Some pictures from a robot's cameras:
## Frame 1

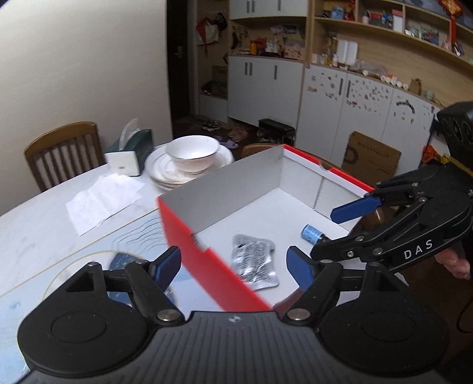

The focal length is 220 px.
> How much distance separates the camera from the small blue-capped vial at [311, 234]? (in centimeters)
36.4 cm.
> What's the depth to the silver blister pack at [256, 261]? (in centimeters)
32.3 cm.
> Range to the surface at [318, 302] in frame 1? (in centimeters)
6.6 cm.
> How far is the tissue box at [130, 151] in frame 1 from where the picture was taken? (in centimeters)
48.7 cm.
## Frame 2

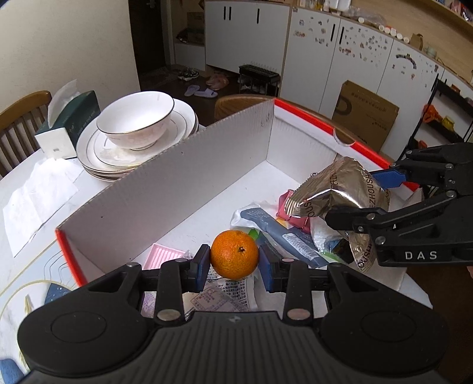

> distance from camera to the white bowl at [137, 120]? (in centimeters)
31.0 cm.
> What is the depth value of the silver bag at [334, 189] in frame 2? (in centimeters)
16.0 cm.
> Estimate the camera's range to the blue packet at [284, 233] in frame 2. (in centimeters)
18.8 cm.
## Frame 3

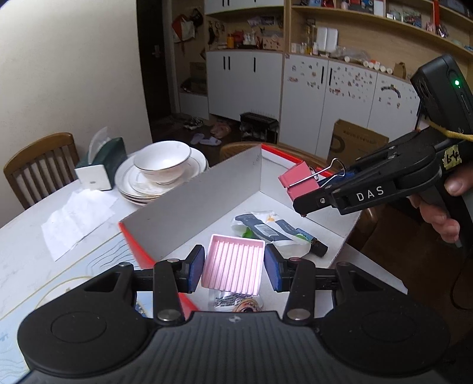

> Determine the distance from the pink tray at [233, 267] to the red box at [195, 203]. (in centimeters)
19.6 cm.
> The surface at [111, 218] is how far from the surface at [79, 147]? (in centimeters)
91.2 cm.
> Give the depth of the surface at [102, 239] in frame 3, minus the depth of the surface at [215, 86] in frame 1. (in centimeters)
-230.0 cm.
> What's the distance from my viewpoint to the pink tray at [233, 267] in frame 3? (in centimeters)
15.5 cm.
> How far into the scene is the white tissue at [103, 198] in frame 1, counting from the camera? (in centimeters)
45.3 cm.
